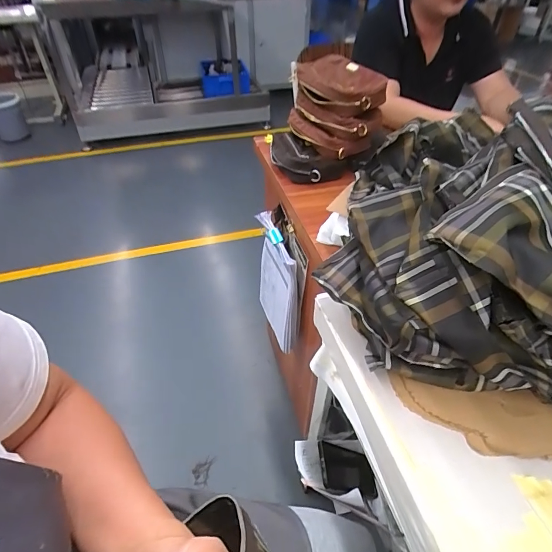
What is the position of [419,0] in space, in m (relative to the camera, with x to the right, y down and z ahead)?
(0.323, -0.618, 0.839)

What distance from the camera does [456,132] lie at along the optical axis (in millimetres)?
614

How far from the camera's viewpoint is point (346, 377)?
1.630 ft

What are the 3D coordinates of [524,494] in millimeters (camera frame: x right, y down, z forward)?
(242, 212, 363)

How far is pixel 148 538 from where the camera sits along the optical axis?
0.798ft

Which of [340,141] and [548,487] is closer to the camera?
[548,487]

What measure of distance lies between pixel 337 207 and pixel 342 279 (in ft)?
0.603

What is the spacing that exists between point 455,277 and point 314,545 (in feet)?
1.357

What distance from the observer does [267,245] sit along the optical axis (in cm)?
92.3

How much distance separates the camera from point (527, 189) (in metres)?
0.361

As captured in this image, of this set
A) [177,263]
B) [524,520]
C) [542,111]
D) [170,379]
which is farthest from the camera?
[177,263]

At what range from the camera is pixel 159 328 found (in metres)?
1.567

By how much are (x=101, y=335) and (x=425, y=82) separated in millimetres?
1485

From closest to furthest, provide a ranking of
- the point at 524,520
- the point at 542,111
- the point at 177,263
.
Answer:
the point at 524,520
the point at 542,111
the point at 177,263

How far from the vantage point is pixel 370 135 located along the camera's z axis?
2.554 feet

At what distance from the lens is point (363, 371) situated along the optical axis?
0.469 meters

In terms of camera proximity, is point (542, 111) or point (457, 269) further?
point (542, 111)

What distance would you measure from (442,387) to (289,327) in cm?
50.3

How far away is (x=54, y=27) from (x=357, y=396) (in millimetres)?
2802

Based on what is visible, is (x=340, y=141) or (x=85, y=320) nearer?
(x=340, y=141)

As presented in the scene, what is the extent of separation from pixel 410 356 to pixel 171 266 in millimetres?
1462

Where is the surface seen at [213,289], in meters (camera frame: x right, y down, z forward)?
(-0.270, 0.059, 1.602)

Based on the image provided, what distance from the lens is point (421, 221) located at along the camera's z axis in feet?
1.380
